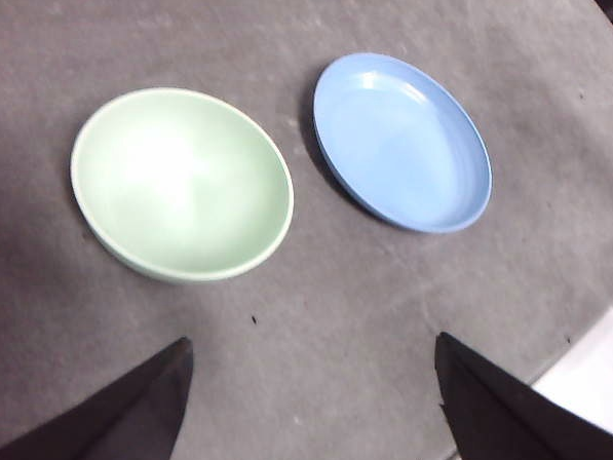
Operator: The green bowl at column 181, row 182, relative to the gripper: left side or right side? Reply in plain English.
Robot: To line up with the green bowl at column 181, row 182, the gripper must shift left.
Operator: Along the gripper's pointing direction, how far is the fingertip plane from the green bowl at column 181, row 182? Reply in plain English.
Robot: The remaining forward travel before the fingers are even with the green bowl at column 181, row 182 is 23.3cm.
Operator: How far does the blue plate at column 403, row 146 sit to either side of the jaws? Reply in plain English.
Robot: The off-center distance of the blue plate at column 403, row 146 from the gripper centerline is 8.8cm right.
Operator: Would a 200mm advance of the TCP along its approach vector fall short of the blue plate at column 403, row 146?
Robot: yes
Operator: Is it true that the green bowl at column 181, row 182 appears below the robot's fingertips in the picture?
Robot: No.
